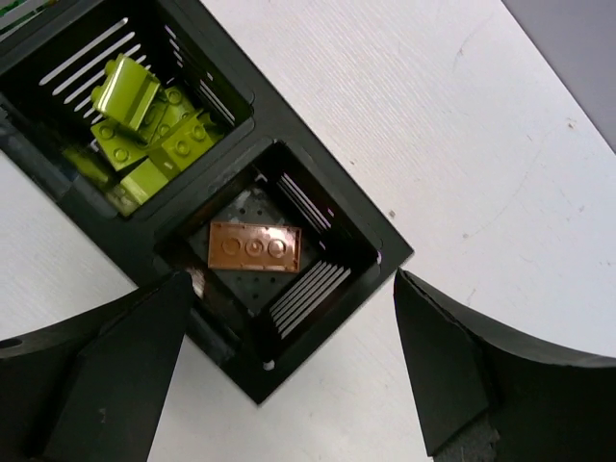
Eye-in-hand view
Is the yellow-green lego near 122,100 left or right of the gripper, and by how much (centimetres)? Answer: 9.1 cm to the left to line up with the yellow-green lego near 122,100.
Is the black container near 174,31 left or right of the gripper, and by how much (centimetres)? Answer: 5.7 cm to the left to line up with the black container near 174,31.
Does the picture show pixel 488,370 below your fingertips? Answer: Yes.
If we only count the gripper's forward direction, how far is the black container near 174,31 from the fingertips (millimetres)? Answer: 102 mm.
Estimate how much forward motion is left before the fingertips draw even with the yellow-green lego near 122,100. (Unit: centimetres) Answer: Roughly 9.6 cm ahead of the tips.
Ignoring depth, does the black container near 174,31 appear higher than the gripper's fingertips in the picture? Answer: Yes.
